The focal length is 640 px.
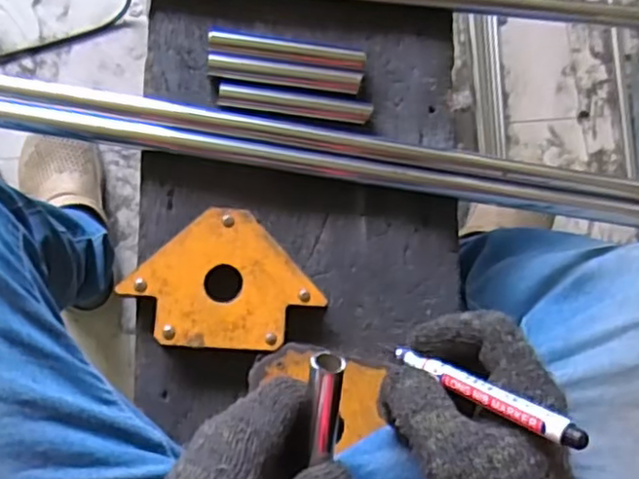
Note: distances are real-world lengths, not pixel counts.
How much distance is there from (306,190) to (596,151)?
0.63m

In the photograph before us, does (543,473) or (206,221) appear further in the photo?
(206,221)

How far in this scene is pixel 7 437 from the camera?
1.074 ft

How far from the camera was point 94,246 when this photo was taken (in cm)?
69.8

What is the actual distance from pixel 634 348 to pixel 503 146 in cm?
61.1

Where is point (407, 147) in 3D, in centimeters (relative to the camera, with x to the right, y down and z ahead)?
(7.0, -7.3, 51.0)

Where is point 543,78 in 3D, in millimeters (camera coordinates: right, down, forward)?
(333, -241, 971)

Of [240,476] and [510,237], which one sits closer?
[240,476]

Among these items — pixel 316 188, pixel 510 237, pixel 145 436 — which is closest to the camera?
pixel 145 436

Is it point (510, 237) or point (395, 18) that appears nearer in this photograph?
point (395, 18)

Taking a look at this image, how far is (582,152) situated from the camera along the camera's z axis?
97.1cm

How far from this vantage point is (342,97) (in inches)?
19.82

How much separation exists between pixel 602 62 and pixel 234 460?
2.956 ft

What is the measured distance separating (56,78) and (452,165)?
622 millimetres

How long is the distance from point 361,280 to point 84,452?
236 millimetres

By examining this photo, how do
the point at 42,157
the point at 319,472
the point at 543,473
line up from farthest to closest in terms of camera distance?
the point at 42,157, the point at 319,472, the point at 543,473

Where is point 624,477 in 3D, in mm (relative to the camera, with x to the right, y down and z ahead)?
(167, 130, 357)

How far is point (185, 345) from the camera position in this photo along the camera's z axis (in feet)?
1.49

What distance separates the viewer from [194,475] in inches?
12.42

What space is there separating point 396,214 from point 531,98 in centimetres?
56.3

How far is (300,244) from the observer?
0.49 metres

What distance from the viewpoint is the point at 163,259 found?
45.3 cm

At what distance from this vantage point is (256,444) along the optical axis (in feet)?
1.07
